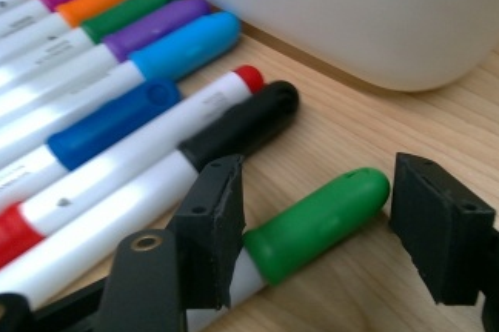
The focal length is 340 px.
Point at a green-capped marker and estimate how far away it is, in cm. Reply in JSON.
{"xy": [282, 245], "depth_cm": 9.5}
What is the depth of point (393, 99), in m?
0.134
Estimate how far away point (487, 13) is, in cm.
9.7
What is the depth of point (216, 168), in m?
0.085
